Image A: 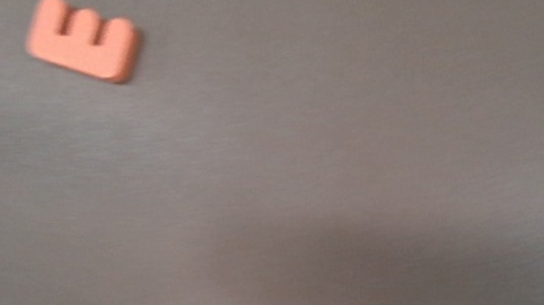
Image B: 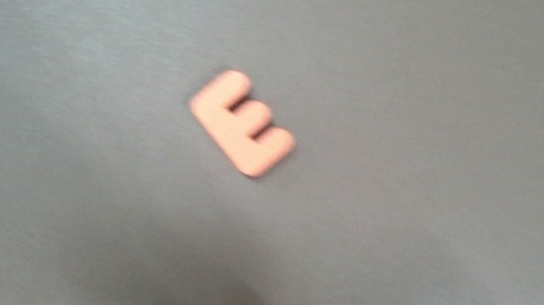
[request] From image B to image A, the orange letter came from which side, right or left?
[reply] Right
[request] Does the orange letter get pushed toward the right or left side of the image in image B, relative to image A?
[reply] Right
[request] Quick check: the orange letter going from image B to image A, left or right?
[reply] Left
